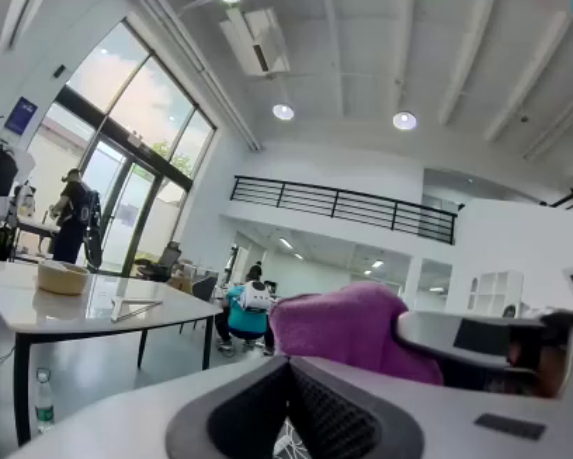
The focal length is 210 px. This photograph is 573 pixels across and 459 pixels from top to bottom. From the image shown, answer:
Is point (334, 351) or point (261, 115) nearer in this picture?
point (334, 351)

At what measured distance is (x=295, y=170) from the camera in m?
6.02

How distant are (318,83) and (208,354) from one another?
6153mm

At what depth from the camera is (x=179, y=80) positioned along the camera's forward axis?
159.92 inches

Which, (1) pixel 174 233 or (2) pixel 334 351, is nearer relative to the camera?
(2) pixel 334 351

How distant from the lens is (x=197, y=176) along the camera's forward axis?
523.8cm

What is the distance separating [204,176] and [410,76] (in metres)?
5.64

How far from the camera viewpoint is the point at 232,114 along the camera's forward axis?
522.0 centimetres

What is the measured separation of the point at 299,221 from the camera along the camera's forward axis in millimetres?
5398

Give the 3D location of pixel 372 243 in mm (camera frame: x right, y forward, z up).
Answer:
(2006, 4739, -304)

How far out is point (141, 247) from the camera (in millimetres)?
4050

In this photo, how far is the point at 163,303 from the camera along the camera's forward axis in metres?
0.98

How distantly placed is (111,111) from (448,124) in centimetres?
793.9

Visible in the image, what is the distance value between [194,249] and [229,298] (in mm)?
3152

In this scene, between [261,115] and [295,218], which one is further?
[261,115]

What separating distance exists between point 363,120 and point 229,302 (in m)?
6.19

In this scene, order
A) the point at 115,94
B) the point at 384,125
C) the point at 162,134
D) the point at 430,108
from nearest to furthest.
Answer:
the point at 115,94 → the point at 162,134 → the point at 430,108 → the point at 384,125

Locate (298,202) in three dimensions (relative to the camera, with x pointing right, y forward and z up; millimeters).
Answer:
(319, 5699, 720)

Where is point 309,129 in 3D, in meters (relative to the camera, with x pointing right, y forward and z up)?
(0.708, 6.288, 3.072)

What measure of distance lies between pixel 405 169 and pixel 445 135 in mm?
1733

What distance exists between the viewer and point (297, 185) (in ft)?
19.12

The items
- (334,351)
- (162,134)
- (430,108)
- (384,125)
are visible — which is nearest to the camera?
(334,351)

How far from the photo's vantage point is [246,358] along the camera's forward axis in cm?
230.3
